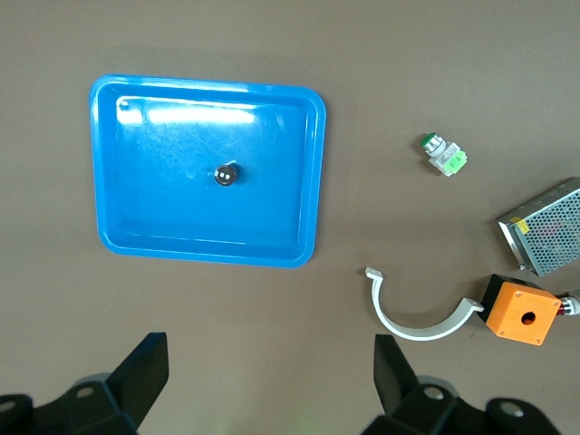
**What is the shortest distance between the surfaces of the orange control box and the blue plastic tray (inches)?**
roughly 11.2 inches

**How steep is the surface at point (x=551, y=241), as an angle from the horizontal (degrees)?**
roughly 1°

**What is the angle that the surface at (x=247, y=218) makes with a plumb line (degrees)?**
roughly 90°

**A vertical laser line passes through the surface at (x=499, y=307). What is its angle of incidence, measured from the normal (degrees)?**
roughly 85°

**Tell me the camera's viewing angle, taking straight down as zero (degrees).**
roughly 14°

